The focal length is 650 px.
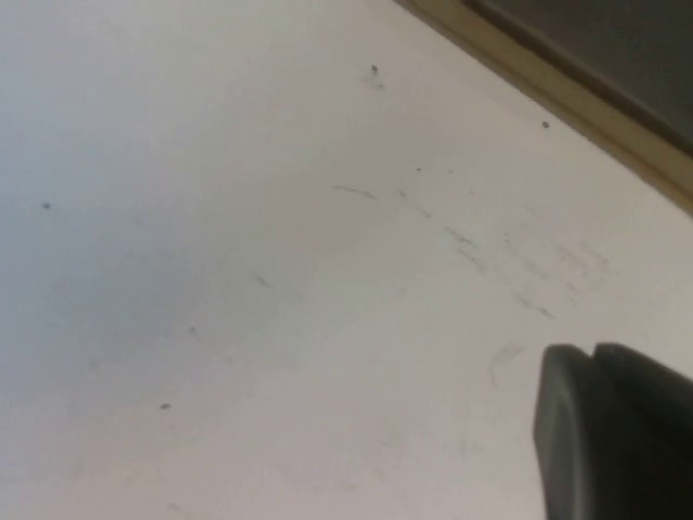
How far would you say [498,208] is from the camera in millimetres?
357

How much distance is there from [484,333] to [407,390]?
0.050 meters

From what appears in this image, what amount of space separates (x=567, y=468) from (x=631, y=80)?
27.3 cm

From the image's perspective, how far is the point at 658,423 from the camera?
91mm

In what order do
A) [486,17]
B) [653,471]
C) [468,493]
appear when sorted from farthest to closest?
[486,17], [468,493], [653,471]

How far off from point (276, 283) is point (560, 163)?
0.565 ft

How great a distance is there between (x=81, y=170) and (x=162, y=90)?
65mm

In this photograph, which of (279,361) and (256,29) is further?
(256,29)

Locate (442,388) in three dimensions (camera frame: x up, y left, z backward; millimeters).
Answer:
(-60, -51, -322)

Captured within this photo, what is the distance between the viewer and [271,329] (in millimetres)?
329

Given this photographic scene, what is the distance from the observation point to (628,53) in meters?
0.310

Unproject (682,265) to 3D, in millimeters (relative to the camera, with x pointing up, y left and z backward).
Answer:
(1, -183, -350)

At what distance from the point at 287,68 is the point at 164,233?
0.402 feet

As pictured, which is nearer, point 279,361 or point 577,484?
point 577,484

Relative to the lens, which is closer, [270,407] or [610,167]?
[270,407]

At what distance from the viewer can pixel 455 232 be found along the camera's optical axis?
352mm

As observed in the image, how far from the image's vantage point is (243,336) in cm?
32.7

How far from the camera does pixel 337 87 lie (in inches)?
15.00

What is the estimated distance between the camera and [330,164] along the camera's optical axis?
14.30 inches

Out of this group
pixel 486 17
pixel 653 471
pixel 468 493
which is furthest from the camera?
pixel 486 17

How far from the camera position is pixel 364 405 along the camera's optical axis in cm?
31.8

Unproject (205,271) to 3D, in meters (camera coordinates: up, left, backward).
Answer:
(-0.002, 0.069, -0.338)

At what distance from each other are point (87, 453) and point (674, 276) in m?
0.306
